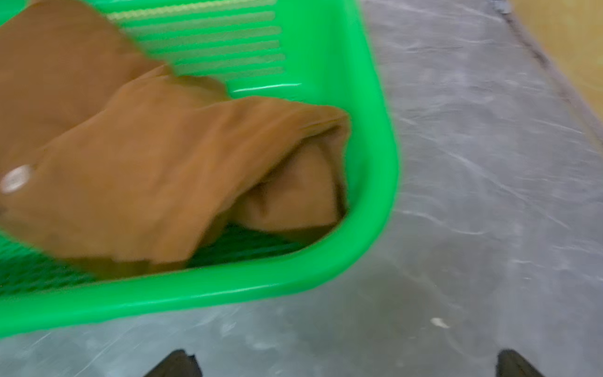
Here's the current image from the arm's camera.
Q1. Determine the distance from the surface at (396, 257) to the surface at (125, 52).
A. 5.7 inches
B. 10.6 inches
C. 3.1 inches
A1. B

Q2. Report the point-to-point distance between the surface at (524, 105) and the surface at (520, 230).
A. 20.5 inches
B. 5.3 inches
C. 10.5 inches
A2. B

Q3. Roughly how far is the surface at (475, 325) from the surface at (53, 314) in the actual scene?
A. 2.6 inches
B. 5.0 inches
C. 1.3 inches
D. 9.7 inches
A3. D

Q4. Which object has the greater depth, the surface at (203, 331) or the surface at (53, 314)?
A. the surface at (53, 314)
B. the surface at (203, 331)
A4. B

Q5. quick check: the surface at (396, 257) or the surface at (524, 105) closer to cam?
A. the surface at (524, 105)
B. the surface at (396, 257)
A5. B

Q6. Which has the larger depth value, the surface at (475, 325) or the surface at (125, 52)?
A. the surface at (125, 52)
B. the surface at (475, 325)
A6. A

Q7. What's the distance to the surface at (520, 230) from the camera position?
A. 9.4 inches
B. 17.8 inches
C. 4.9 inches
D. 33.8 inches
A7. A

